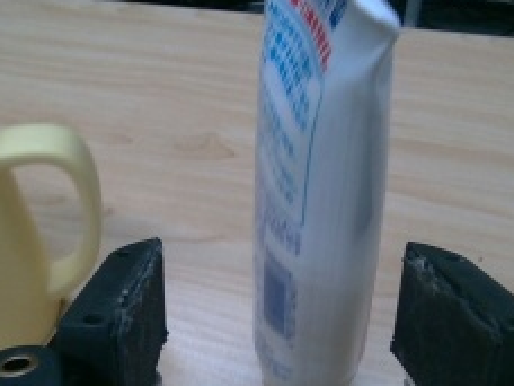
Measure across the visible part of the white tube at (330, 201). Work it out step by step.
Actual span ≈ 3.0 cm
Edge pixels: (256, 196), (382, 205)
Span in pixels = sqrt((382 - 256)^2 + (205 - 196)^2) = 126 px
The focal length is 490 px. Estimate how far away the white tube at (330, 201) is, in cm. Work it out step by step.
Depth = focal length * actual span / span in pixels = 490 * 3.0 / 126 = 11.7 cm
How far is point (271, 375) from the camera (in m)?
0.166
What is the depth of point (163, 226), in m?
0.254
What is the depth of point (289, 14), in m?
0.097
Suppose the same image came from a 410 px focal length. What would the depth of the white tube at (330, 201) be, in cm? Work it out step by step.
Depth = focal length * actual span / span in pixels = 410 * 3.0 / 126 = 9.8 cm
